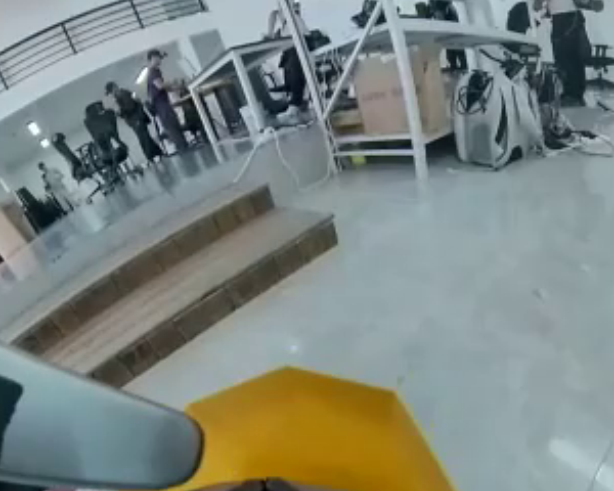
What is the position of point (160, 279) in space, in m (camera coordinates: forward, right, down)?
(0.973, -0.493, 0.098)

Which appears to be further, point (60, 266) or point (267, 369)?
point (60, 266)

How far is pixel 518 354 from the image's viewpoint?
0.493m

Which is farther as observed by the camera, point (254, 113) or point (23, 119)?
point (23, 119)

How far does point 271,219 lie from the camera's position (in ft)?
3.737

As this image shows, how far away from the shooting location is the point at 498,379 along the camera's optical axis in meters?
0.460

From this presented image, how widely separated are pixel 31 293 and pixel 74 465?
1425 millimetres

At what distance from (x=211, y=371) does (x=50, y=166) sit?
6687mm

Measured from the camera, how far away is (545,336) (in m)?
0.512

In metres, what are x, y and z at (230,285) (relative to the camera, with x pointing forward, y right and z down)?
(0.836, -0.212, 0.106)

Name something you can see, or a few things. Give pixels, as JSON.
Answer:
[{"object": "bin", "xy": [316, 414]}]

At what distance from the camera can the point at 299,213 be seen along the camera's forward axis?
1.117m

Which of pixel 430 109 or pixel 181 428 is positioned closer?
pixel 181 428

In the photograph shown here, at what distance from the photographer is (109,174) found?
3.891m

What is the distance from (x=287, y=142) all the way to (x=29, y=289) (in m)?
1.391

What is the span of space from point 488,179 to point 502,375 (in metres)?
1.009

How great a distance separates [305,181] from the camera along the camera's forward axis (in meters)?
1.729

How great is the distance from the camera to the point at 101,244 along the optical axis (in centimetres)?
116.3
